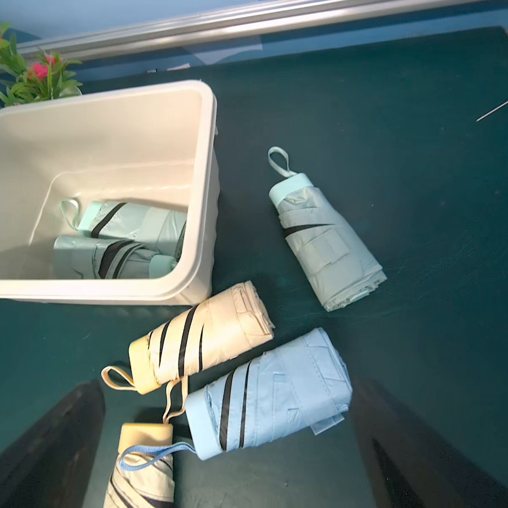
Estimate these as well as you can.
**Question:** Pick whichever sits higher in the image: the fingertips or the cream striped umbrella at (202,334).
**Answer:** the cream striped umbrella at (202,334)

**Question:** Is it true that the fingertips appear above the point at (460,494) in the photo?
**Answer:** yes

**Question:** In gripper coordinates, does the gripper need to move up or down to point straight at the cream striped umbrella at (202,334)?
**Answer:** down

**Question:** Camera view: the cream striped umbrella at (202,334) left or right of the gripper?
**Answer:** left

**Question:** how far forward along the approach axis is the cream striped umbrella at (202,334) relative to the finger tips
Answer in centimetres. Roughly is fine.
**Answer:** 17

